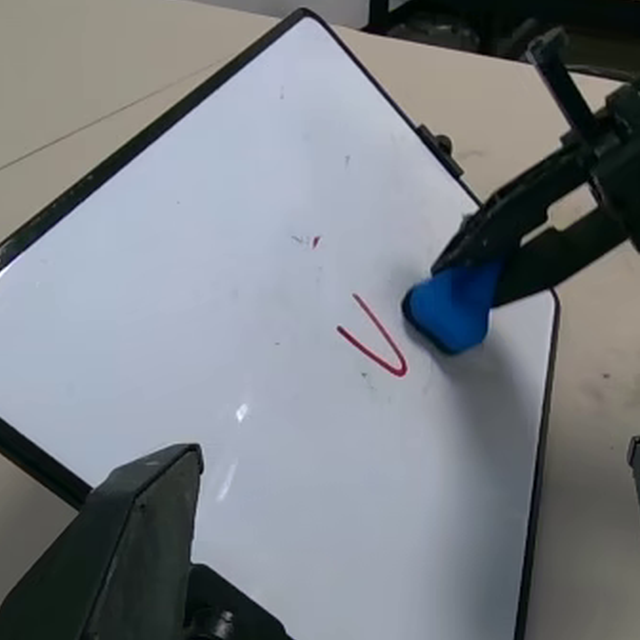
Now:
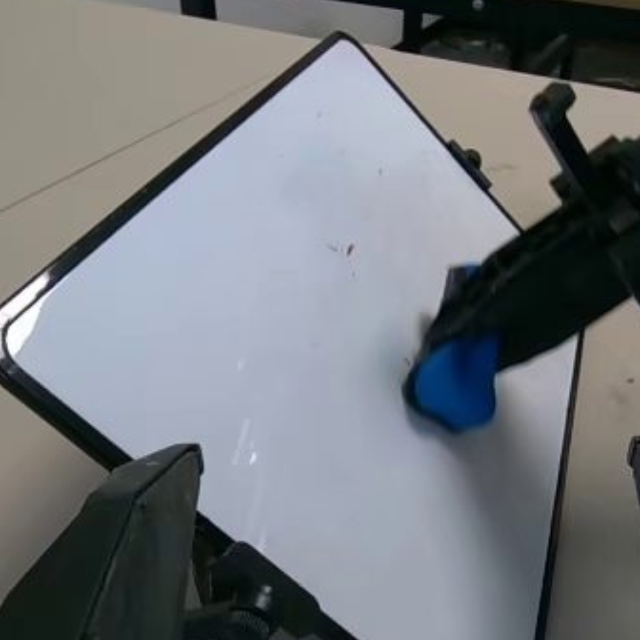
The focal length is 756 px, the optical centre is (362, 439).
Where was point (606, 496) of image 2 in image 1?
[583, 496]
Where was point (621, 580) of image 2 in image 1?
[600, 584]
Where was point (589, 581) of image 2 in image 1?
[567, 587]
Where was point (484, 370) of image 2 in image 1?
moved
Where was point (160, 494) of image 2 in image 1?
on the gripper
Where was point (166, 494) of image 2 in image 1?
on the gripper
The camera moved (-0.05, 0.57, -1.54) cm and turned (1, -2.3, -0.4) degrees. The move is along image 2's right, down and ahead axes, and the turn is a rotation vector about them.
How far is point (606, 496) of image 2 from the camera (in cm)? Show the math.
In image 1: (583, 496)
Lens distortion: small
With the camera's turn undone = (583, 496) rotated by (-1, 2.3, 0.4) degrees = (616, 512)
Shift in y = 512 - 496 = 16 px
Pixels from centre = 512 - 439 = 73 px
Depth = (focal length × move down - pixels from centre × move ahead) / shift = (756 × 0.57 - 73 × (-1.54)) / 16 = (430.92 - (-112.42)) / 16 = 543.34 / 16 = 34.0 cm
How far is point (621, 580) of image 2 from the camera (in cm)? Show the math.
In image 1: (600, 584)
Lens distortion: small
With the camera's turn undone = (600, 584) rotated by (-1, 2.3, 0.4) degrees = (634, 602)
Shift in y = 602 - 580 = 22 px
Pixels from centre = 602 - 439 = 163 px
Depth = (focal length × move down - pixels from centre × move ahead) / shift = (756 × 0.57 - 163 × (-1.54)) / 22 = (430.92 - (-251.02)) / 22 = 681.94 / 22 = 31.0 cm
